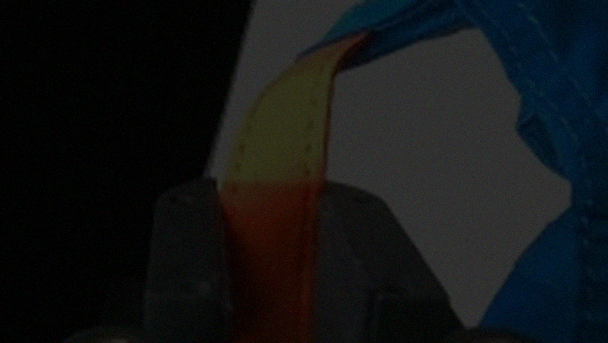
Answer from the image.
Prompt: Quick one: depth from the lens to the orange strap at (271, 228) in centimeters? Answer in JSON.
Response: {"result_cm": 11.2}

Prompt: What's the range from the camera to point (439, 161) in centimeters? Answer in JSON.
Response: {"result_cm": 48.5}

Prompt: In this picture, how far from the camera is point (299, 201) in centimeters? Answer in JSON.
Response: {"result_cm": 11.2}

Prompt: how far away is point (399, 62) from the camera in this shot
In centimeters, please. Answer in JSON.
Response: {"result_cm": 52.8}

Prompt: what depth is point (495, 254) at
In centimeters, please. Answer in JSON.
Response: {"result_cm": 44.3}

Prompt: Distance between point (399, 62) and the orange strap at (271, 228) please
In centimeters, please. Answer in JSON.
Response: {"result_cm": 43.1}

